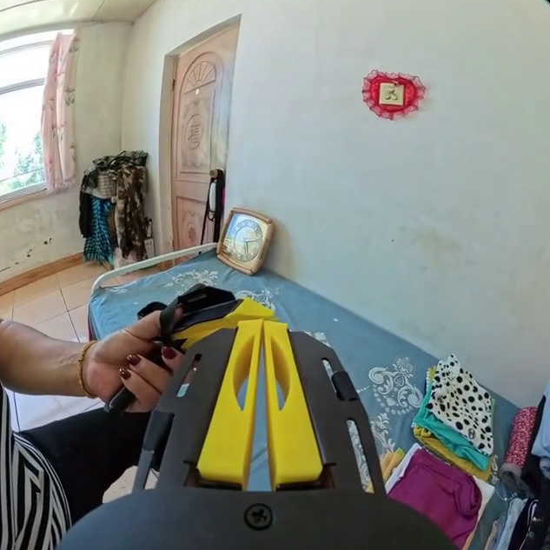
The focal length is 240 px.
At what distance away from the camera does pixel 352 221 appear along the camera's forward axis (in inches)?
45.78

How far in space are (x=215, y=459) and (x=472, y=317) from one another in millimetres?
1199

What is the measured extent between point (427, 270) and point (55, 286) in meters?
3.392

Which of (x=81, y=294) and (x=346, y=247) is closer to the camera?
(x=346, y=247)

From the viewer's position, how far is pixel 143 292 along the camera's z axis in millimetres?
1163

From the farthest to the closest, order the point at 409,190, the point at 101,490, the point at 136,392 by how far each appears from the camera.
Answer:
the point at 409,190 → the point at 101,490 → the point at 136,392

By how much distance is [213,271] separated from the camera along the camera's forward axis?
4.799 ft

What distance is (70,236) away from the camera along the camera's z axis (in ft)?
8.147

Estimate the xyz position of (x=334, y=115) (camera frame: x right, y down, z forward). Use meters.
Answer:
(0.292, -0.777, 1.067)

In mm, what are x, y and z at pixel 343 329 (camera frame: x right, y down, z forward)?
(324, 244, 1098)

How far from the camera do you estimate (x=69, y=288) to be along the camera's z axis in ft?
6.981

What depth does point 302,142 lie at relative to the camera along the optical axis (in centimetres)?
121.8

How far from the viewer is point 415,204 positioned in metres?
0.950

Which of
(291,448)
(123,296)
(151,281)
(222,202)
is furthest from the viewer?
(222,202)

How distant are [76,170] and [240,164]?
234.1 cm

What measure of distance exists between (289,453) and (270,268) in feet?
4.967

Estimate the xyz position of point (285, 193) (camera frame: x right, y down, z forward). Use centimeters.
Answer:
(6.2, -46.3, 137.1)

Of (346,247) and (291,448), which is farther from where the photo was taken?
(346,247)

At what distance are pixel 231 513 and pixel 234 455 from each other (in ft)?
0.063

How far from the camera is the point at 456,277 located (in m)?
0.893

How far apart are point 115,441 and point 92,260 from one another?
306.4 centimetres

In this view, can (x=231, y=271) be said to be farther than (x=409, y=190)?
Yes

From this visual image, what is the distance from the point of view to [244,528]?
0.032 metres
